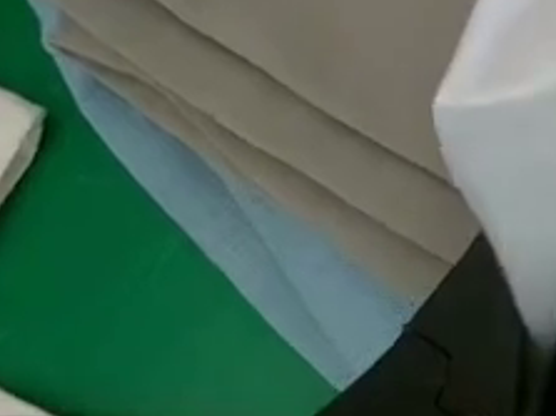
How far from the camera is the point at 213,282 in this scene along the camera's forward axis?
9.14 inches

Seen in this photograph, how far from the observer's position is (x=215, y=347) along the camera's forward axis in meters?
0.229

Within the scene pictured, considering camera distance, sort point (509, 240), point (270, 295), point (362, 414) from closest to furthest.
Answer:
1. point (362, 414)
2. point (509, 240)
3. point (270, 295)

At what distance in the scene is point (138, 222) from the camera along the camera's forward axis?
0.794ft

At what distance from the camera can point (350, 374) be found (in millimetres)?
178

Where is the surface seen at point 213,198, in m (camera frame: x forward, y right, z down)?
(0.200, -0.015, -0.003)

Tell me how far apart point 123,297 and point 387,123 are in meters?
0.115

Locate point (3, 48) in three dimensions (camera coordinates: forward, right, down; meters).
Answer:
(0.266, -0.084, -0.050)

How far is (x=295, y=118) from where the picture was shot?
161 mm

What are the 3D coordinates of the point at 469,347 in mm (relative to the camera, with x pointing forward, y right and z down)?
(70, 17, 12)

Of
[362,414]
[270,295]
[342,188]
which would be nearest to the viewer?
[362,414]

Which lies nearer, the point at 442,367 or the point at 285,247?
the point at 442,367

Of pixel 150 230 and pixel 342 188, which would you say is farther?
pixel 150 230

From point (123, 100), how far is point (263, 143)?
0.174 ft

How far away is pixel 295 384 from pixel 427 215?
9.0cm

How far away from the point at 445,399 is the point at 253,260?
0.460 feet

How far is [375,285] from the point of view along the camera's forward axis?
0.524 ft

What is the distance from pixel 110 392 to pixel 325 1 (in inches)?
5.04

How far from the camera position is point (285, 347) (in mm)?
223

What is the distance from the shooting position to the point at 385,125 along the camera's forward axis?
0.152 m

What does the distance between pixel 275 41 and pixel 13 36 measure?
0.131 m

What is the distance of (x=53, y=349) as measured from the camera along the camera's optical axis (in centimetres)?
24.2
